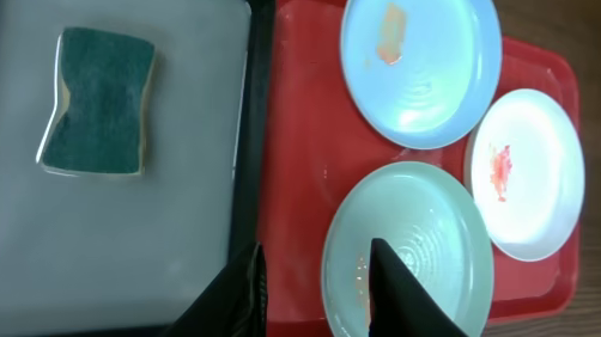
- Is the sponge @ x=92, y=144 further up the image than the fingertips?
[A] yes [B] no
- A
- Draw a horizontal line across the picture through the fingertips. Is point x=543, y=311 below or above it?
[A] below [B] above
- A
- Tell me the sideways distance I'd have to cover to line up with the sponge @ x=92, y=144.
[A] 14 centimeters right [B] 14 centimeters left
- B
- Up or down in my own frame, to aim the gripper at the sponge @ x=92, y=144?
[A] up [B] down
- B
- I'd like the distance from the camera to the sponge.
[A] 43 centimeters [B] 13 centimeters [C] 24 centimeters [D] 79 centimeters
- C
